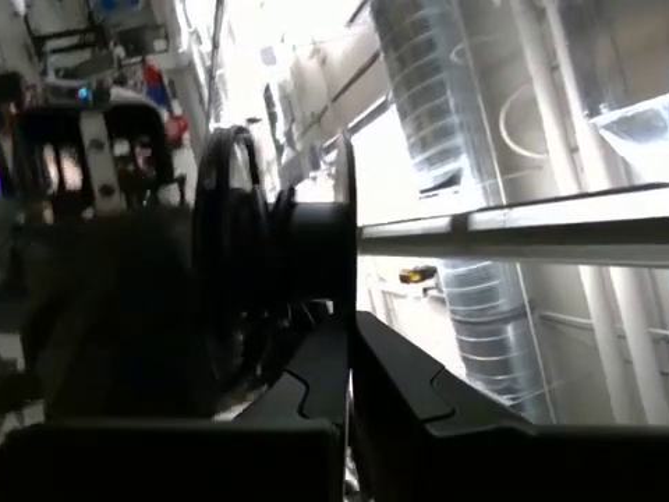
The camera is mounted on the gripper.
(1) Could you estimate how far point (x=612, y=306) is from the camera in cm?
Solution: Roughly 242 cm
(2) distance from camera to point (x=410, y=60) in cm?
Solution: Roughly 283 cm
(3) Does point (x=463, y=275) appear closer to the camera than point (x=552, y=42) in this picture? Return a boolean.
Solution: False
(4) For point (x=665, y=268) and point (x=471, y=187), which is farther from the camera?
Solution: Point (x=471, y=187)
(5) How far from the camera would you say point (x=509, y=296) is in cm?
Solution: Roughly 290 cm
